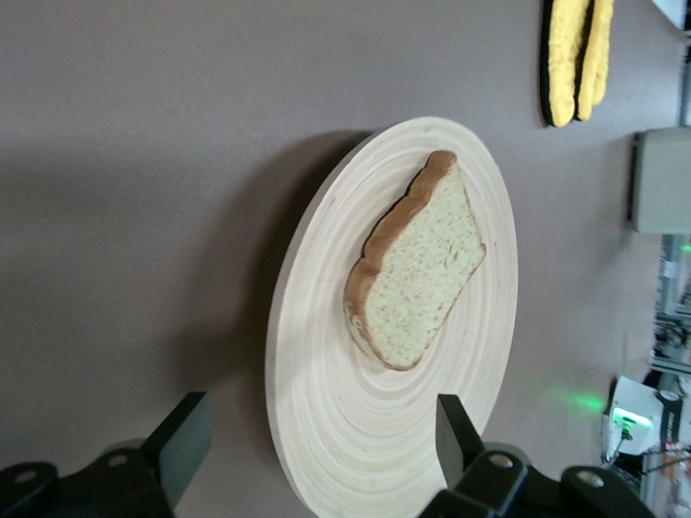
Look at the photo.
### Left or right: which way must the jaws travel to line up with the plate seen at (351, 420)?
right

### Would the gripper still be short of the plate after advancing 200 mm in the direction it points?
No

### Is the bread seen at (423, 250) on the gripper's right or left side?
right

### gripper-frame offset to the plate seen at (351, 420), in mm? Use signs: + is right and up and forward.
(12, -59, 125)

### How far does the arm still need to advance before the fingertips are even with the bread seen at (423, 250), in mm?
146

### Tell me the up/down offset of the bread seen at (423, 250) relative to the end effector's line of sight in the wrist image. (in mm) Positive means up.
59

